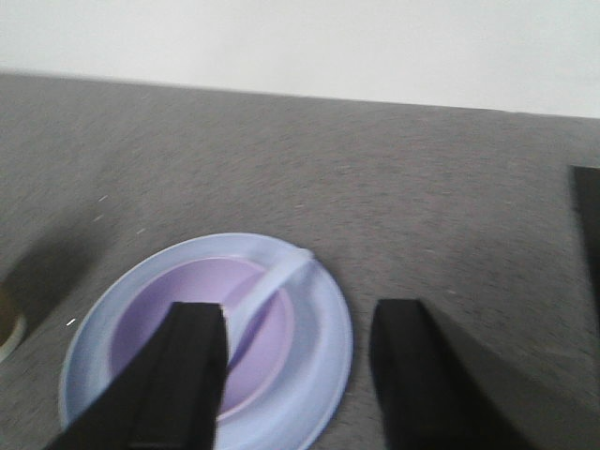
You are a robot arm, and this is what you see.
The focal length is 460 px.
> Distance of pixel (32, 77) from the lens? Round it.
78 cm
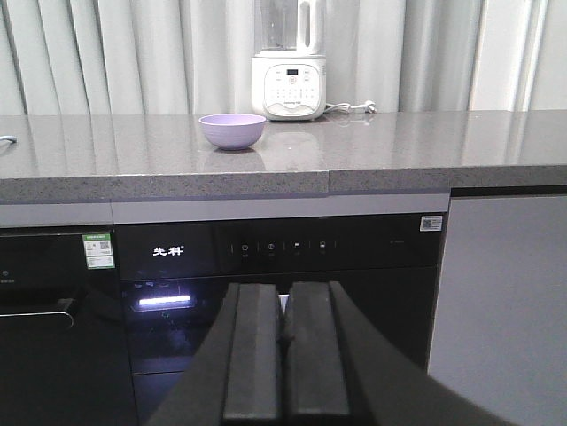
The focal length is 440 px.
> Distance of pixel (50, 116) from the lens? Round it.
126 cm
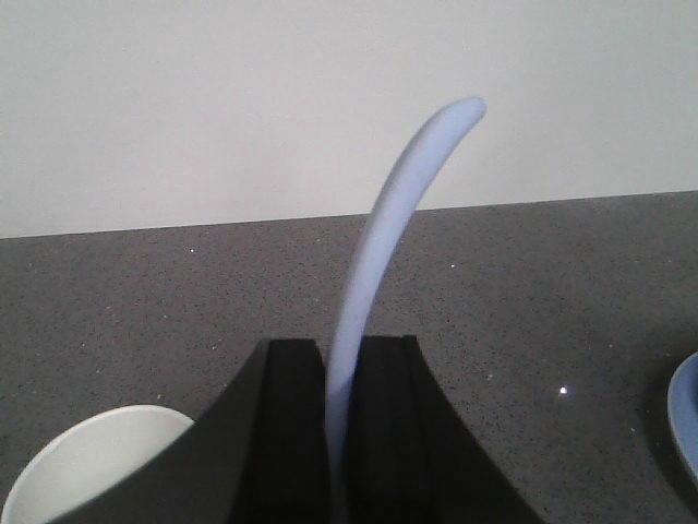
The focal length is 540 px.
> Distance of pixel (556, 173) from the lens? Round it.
69 cm
